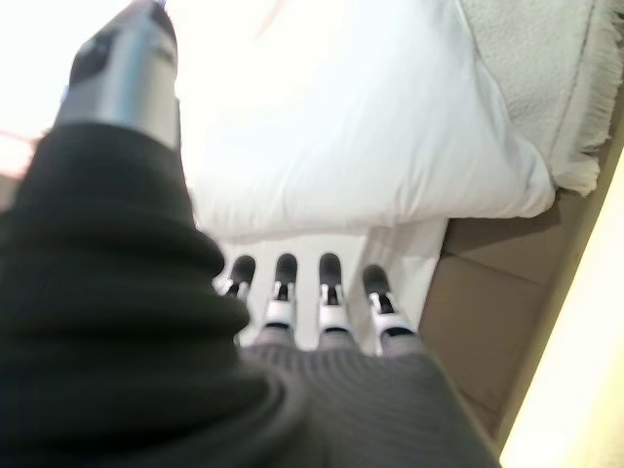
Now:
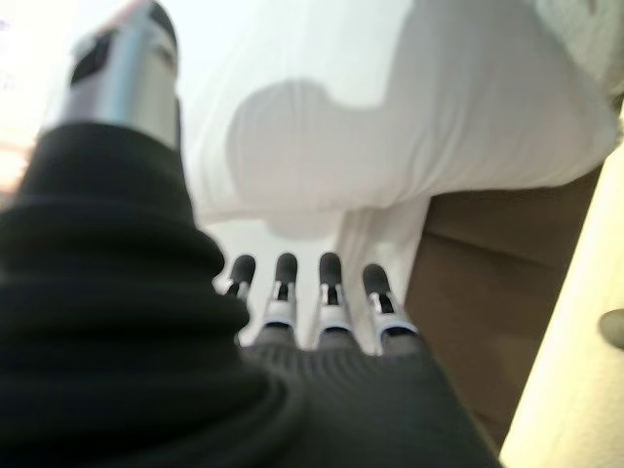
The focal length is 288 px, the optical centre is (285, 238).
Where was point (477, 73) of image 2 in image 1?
[442, 146]
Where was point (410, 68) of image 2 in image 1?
[400, 144]
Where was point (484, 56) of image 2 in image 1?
[447, 135]
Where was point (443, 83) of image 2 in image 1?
[420, 152]
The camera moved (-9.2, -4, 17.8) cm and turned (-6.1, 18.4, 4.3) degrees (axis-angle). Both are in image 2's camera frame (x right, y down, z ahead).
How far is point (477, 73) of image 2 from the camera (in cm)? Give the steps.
In image 1: (442, 146)
Lens distortion: small
Without the rotation = (442, 146) rotated by (6.1, -18.4, -4.3) degrees = (333, 115)
Shift in x = 333 - 477 = -144 px
Pixels from centre = 333 - 285 = 48 px
Depth = (focal length * move right - pixels from centre * move ahead) / shift = (288 * (-9.2) - 48 * 17.8) / (-144) = (-2649.6 - 854.4) / (-144) = -3504 / (-144) = 24.3 cm
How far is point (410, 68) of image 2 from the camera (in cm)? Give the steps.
In image 1: (400, 144)
Lens distortion: small
Without the rotation = (400, 144) rotated by (6.1, -18.4, -4.3) degrees = (296, 111)
Shift in x = 296 - 410 = -114 px
Pixels from centre = 296 - 285 = 11 px
Depth = (focal length * move right - pixels from centre * move ahead) / shift = (288 * (-9.2) - 11 * 17.8) / (-114) = (-2649.6 - 195.8) / (-114) = -2845.4 / (-114) = 25.0 cm
